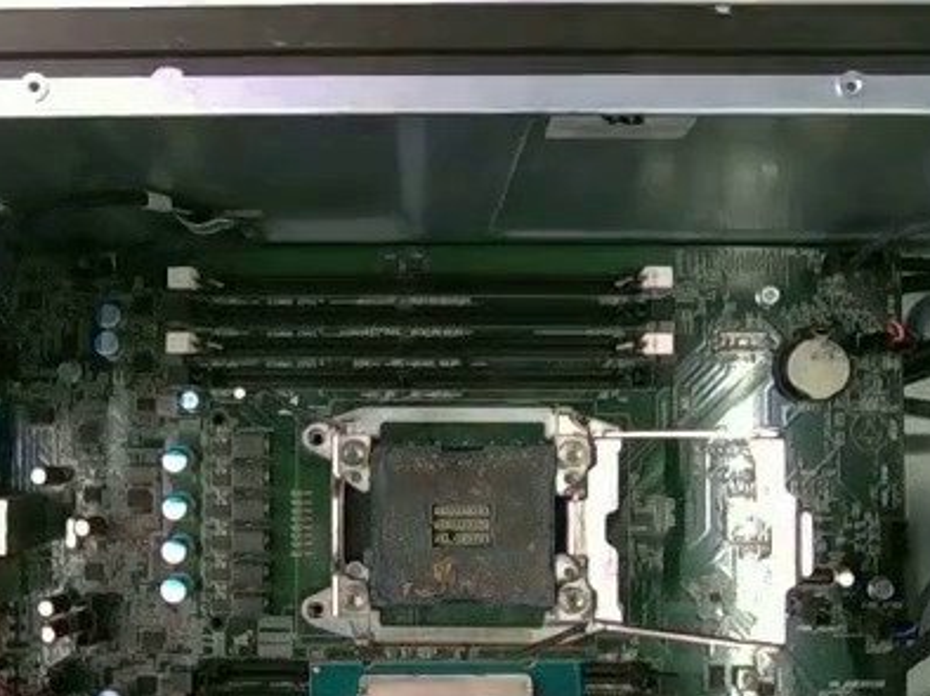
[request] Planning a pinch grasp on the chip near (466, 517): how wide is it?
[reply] About 5.8 centimeters.
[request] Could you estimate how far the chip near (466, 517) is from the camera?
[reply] I'd say 30.0 centimeters.
